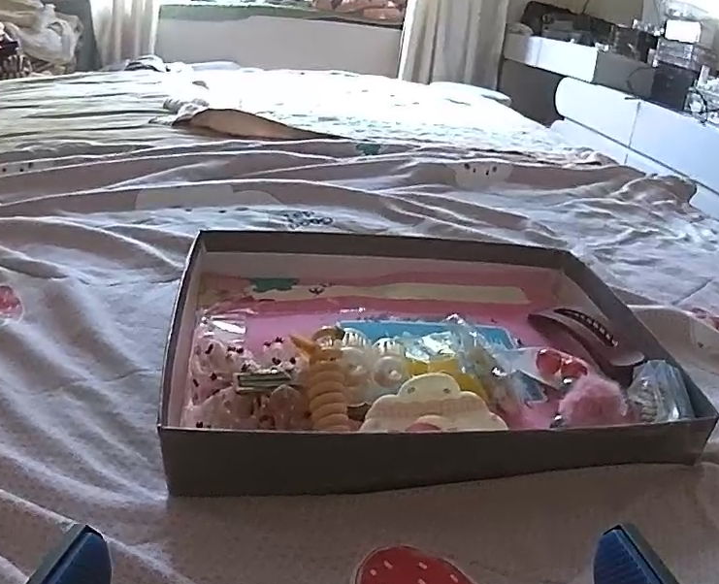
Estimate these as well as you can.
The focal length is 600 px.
Q1. Where along the depth axis is the shallow dark cardboard box at <428, 451>, counting from the camera (cm)? Digits only.
A1. 26.1

Q2. Taking depth into account, what's the distance between the cream cloud-shaped clip at <433, 405> and the spot at pixel <368, 457> (cm)? Digits only.
A2. 4.6

Q3. what is distance of the spot at pixel <59, 201> to the camera
[cm] Digits only.
A3. 55.9

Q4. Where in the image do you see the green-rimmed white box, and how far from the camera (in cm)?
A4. not in the image

Q5. If you measured straight from the spot at pixel <48, 333> to the spot at pixel <406, 520> with a ruler, what would you get (cm)? Digits only.
A5. 25.5

